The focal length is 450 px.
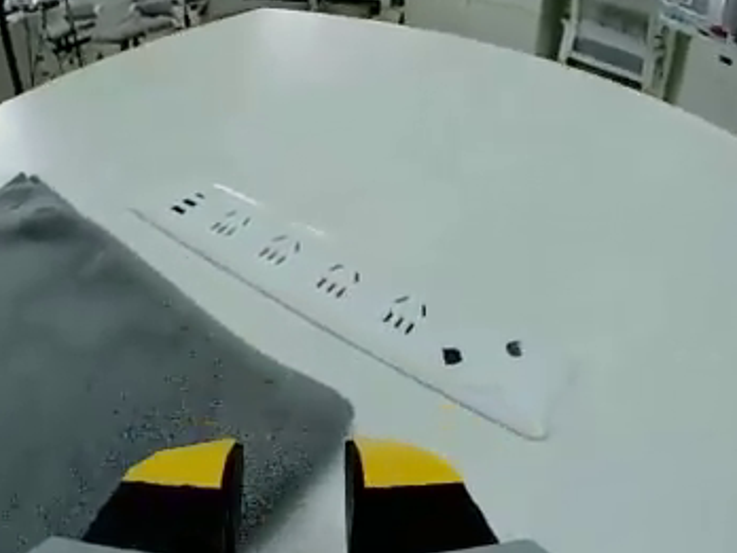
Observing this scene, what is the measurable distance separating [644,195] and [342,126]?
0.280 metres

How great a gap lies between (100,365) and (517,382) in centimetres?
20.0

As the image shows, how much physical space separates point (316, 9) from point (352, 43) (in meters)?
1.842

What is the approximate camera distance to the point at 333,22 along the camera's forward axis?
0.710m

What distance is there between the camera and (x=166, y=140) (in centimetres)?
35.7

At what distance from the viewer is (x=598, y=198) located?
32.4 centimetres

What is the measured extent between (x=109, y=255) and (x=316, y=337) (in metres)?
0.144

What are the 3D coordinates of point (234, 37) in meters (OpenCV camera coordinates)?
(-0.208, -0.394, 0.636)

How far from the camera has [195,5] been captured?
2764mm

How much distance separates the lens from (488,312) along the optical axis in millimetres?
234

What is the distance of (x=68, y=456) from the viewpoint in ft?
0.490

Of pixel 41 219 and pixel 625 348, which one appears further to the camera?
pixel 41 219

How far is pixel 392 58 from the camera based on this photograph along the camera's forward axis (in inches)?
21.72

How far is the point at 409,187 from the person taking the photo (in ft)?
1.032

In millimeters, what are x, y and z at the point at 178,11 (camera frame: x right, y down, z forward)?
(-1213, -1798, 2443)

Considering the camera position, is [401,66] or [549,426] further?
[401,66]
